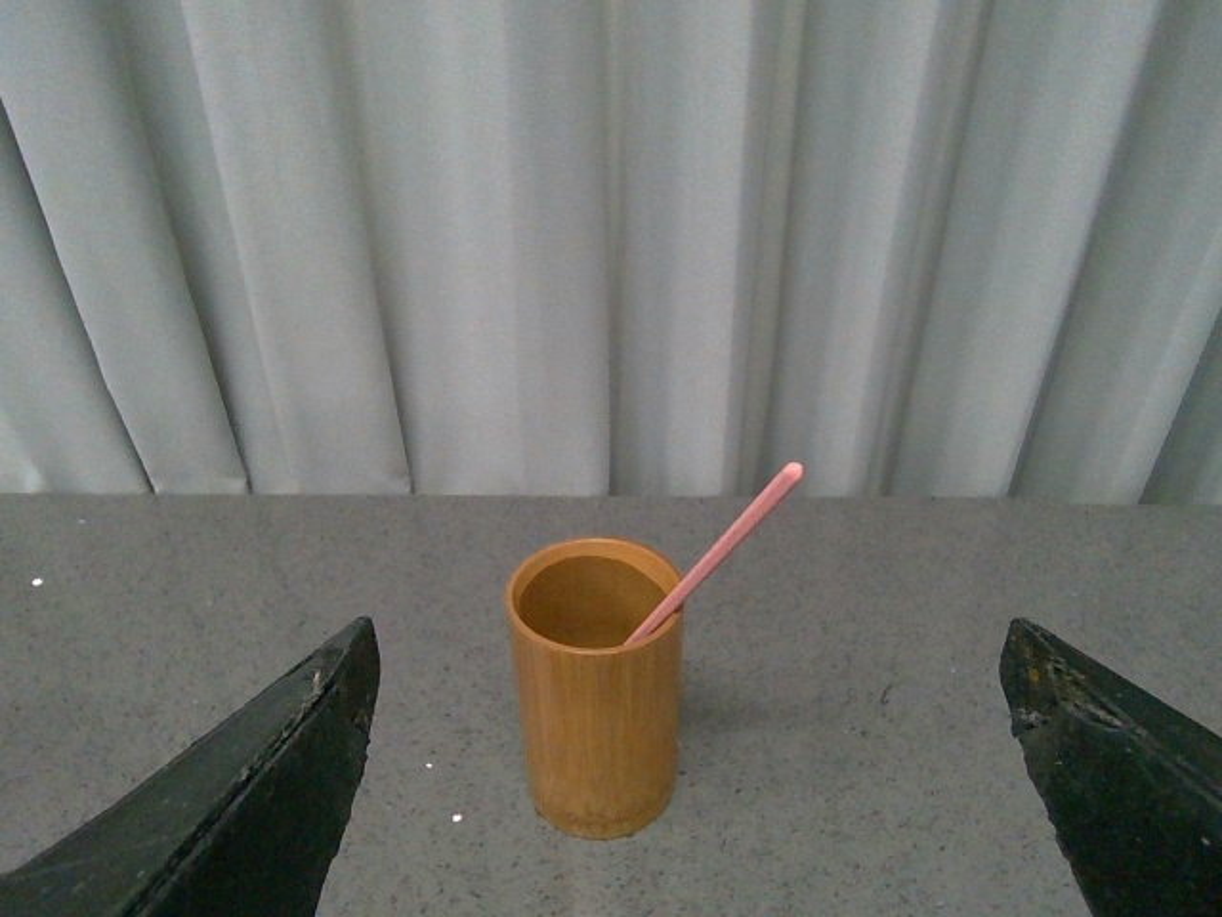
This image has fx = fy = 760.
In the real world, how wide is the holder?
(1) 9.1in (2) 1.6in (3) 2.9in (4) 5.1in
(3)
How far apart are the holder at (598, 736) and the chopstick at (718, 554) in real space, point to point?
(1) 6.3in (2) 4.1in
(2)
